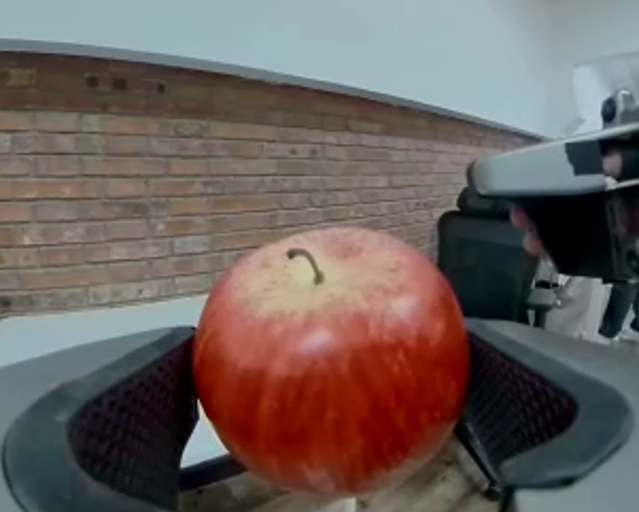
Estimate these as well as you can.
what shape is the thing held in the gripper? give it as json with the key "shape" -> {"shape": "round"}
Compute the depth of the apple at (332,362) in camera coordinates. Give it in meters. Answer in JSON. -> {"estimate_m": 0.06}
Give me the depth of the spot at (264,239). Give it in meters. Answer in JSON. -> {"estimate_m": 1.04}
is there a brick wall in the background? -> yes, there's a brick wall behind everything.
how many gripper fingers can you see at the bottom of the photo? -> there are two gripper fingers.
